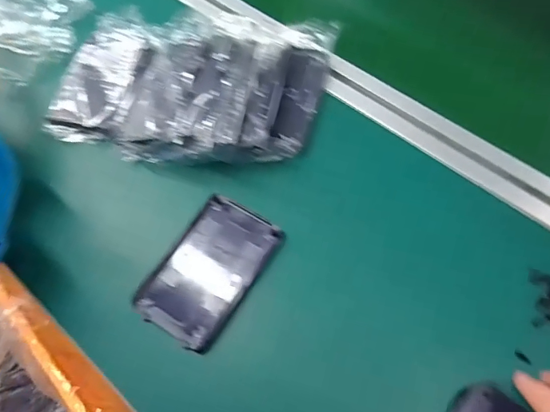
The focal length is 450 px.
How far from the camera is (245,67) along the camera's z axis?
15.30 inches

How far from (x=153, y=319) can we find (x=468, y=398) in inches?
8.88

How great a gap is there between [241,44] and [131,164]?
0.473 ft

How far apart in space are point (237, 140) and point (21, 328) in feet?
1.714

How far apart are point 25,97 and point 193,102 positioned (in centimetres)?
19.1

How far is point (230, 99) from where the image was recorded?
14.77 inches

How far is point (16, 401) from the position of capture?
0.863 meters

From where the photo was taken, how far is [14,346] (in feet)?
2.221

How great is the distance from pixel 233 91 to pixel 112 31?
17.0cm

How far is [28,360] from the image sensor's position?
26.26 inches

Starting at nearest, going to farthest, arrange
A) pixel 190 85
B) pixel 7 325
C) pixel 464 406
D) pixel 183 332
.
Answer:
1. pixel 464 406
2. pixel 183 332
3. pixel 190 85
4. pixel 7 325

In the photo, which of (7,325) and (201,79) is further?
(7,325)

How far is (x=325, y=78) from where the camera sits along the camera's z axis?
16.48 inches

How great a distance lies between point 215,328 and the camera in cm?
33.1

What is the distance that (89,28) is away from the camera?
0.466 meters

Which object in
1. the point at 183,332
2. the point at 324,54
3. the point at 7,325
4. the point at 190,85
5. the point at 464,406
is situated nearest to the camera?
the point at 464,406

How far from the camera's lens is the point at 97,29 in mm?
464

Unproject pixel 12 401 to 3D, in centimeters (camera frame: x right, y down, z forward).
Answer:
(-49.1, 36.6, 86.2)

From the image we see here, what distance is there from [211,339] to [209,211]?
101 mm

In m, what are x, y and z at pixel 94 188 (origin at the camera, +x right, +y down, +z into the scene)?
(-0.159, -0.016, 0.404)

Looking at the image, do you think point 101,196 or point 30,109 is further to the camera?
point 30,109

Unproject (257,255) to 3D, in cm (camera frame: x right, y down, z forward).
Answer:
(-1.3, 3.9, 34.8)
